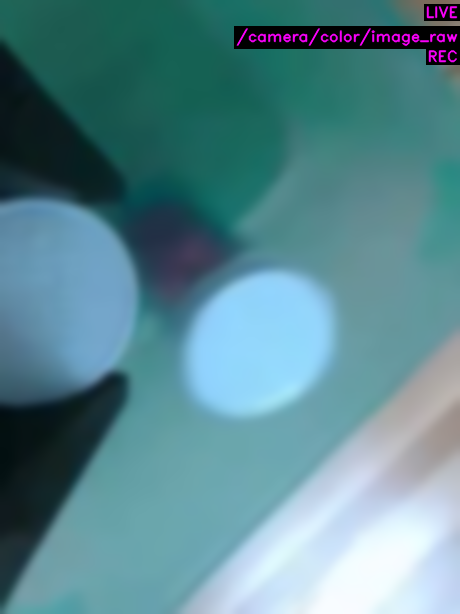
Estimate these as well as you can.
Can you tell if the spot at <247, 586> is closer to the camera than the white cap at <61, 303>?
no
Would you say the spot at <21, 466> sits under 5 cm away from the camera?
no
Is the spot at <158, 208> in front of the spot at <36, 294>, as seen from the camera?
no
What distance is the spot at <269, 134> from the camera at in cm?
17.0 cm
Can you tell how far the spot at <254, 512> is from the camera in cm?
21.5 cm
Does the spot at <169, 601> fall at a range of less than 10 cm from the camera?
no
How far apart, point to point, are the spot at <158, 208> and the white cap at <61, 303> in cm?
8.0 cm
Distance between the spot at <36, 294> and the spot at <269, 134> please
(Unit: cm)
9.7 cm
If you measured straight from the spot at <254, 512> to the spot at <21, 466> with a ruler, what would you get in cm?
15.1 cm
